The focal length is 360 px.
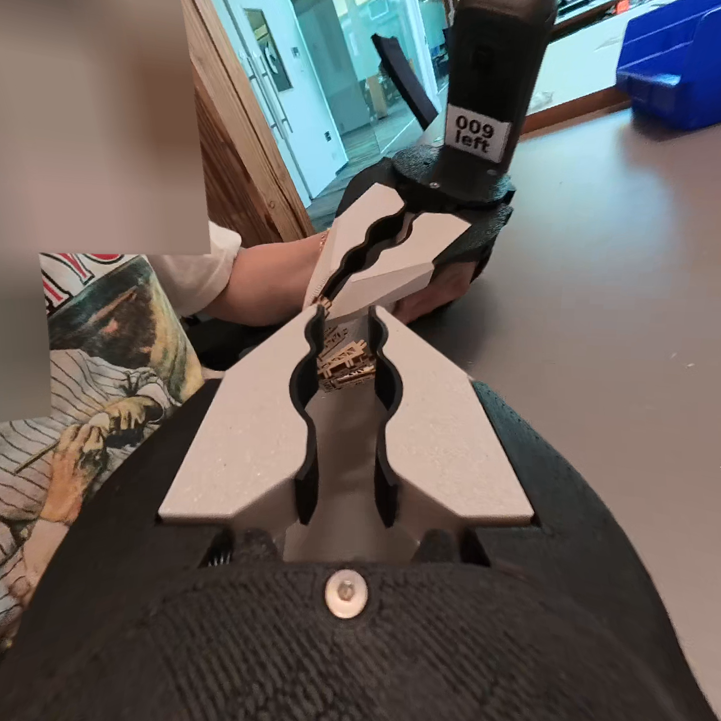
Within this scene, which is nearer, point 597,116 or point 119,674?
point 119,674

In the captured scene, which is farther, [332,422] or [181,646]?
[332,422]

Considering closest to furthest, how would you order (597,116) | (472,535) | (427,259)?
(472,535), (427,259), (597,116)

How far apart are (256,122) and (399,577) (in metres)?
0.965

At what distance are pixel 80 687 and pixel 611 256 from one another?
13.32 inches

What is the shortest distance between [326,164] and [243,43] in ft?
5.156

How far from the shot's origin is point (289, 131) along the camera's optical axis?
156.76 inches

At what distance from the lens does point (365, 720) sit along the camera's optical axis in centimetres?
4.2

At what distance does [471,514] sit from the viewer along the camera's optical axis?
6.6 cm

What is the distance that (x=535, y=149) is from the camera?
522 millimetres

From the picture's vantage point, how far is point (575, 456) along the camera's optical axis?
173 millimetres

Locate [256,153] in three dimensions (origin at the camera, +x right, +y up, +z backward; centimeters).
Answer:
(-23.6, 47.4, -78.9)

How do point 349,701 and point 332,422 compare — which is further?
point 332,422

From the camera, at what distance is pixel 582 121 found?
0.543 meters

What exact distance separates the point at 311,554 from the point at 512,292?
0.228 m

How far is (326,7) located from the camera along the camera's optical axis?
4.216m

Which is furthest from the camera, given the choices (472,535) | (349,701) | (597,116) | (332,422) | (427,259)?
(597,116)

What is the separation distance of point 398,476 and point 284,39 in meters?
5.530

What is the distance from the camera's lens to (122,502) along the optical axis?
0.213 ft

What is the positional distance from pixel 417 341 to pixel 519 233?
0.301 m

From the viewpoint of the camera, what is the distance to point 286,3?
159.23 inches

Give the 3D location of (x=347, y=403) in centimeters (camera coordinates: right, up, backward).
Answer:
(-1.0, -2.8, -25.4)

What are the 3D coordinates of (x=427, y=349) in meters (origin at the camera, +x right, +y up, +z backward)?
(0.019, 0.004, -0.107)
